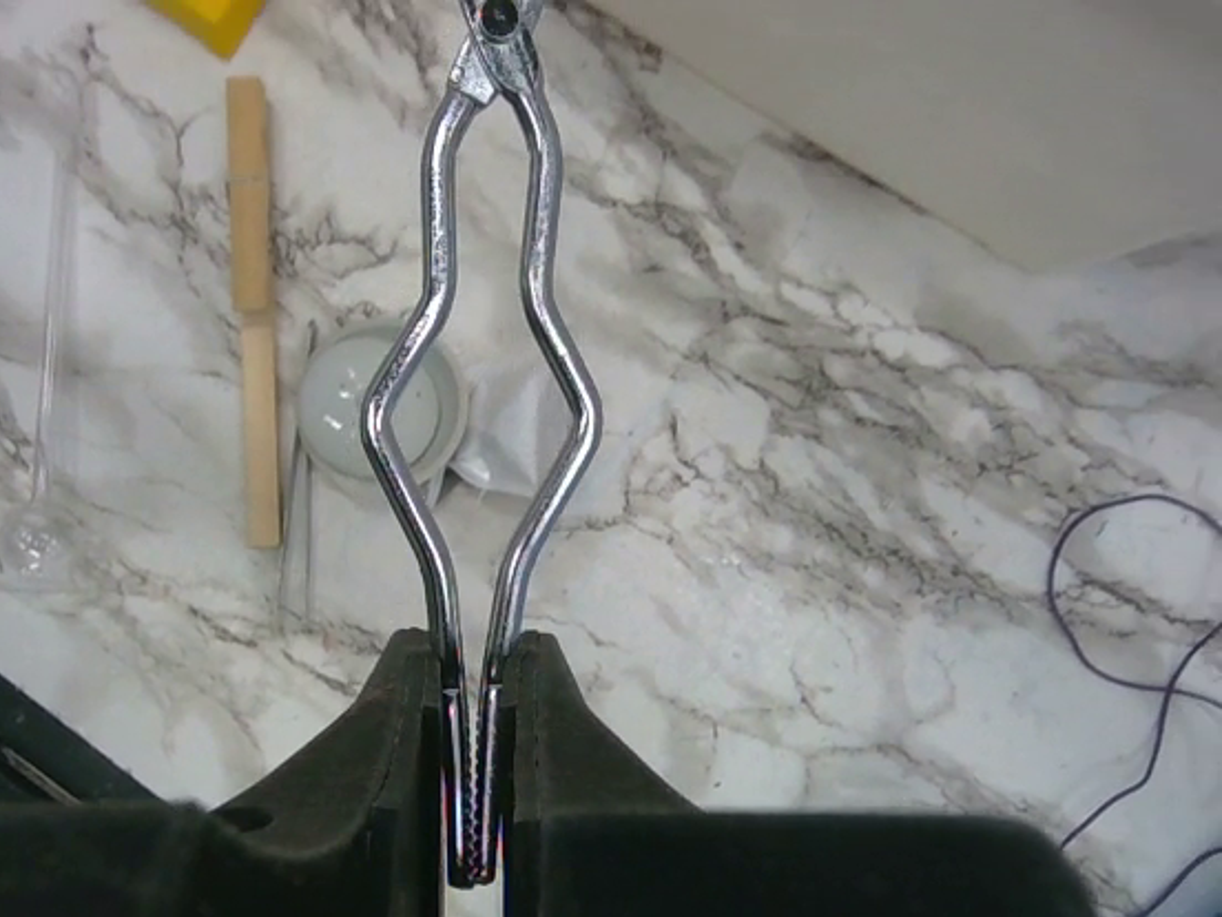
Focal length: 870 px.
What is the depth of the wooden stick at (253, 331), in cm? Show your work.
Real size: about 17.6 cm
Opposite edges: (245, 78), (261, 547)
Size in the image = sqrt((261 - 245)^2 + (547 - 78)^2) = 469 px
Depth = focal length * real size / size in the image = 870 * 17.6 / 469 = 32.6 cm
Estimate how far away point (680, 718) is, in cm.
34.9
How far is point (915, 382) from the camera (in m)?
0.351
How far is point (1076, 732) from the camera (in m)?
0.355
